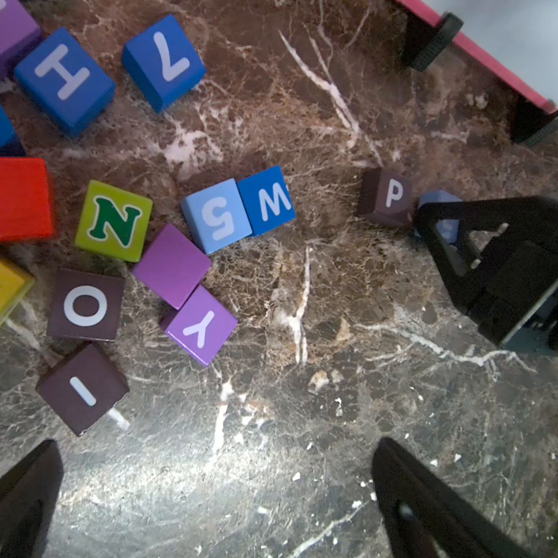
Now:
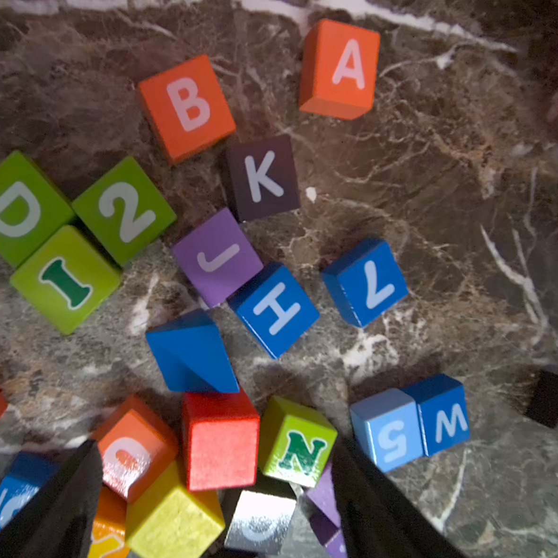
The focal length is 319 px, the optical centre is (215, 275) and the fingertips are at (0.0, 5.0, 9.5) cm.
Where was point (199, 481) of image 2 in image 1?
out of view
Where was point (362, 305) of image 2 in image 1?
[160, 78]
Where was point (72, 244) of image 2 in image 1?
out of view
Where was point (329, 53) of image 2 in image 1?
out of view
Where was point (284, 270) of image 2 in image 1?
[65, 34]
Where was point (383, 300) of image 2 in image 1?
[179, 73]
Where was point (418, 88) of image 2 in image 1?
out of view
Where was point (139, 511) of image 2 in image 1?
out of view
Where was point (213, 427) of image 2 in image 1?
out of view
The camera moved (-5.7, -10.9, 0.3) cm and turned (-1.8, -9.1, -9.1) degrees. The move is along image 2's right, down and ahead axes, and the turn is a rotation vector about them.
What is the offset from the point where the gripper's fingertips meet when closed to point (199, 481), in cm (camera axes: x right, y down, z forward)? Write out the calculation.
In image 1: out of view, so can't triangulate
Depth: about 12.7 cm
Right of the camera: about -0.6 cm
Down from the camera: about 7.7 cm
From the fingertips = (right, down, depth) - fingertips = (-0.6, 7.7, 12.7) - (0.0, 5.0, 9.5) = (-0.6, 2.7, 3.2) cm
Is that point where the fingertips would close? no
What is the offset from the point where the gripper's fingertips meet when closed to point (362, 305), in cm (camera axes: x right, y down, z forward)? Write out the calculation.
In image 1: (160, 78)
Lens distortion: small
Without the rotation = (160, 78) rotated by (1.8, 9.1, 9.1) degrees = (243, 63)
Shift in y = 63 - 305 = -242 px
Pixels from centre = 63 - 275 = -212 px
Depth = (focal length * move down - pixels from centre * move ahead) / shift = (319 * (-10.9) - (-212) * 0.3) / (-242) = (-3477.1 - (-63.6)) / (-242) = -3413.5 / (-242) = 14.1 cm
Right of the camera = (x - centre x) * depth / focal length = (362 - 215) * 14.1 / 319 = 6.5 cm
Down from the camera = (y - centre y) * depth / focal length = (305 - 275) * 14.1 / 319 = 1.3 cm
From the fingertips = (right, down, depth) - fingertips = (6.5, 1.3, 14.1) - (0.0, 5.0, 9.5) = (6.5, -3.7, 4.6) cm
Is that point where the fingertips would close? no
